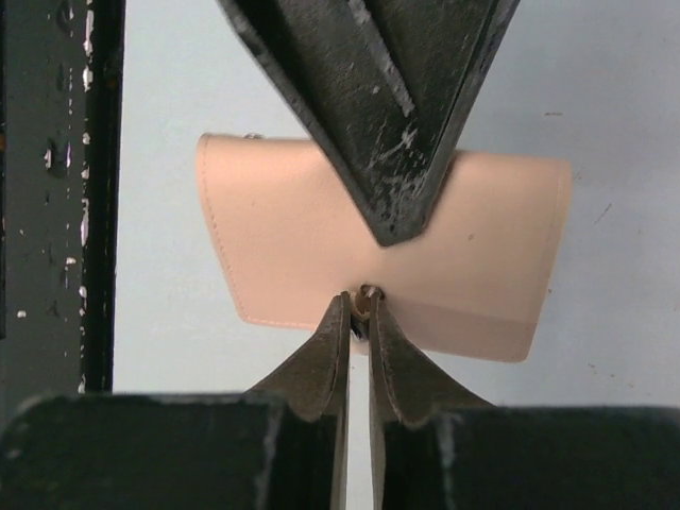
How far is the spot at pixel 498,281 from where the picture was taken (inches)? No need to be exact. Roughly 5 in
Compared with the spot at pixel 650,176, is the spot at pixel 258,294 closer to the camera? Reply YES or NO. YES
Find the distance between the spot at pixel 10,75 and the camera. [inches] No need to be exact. Roughly 9 in
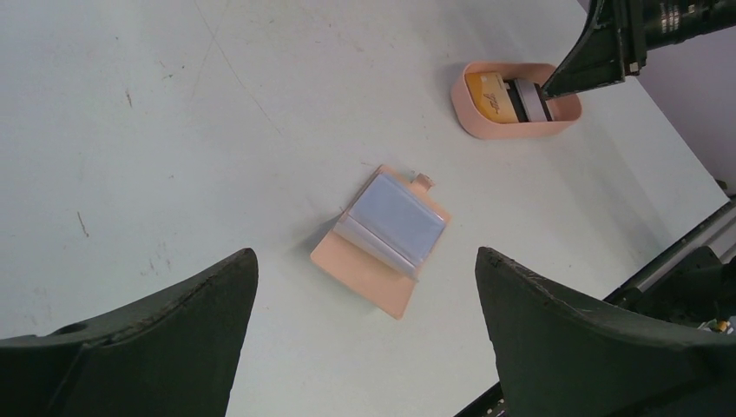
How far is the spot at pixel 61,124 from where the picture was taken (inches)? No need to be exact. Roughly 14 in
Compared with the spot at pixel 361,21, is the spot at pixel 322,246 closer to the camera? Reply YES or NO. YES
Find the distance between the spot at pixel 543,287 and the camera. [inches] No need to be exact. Roughly 4 in
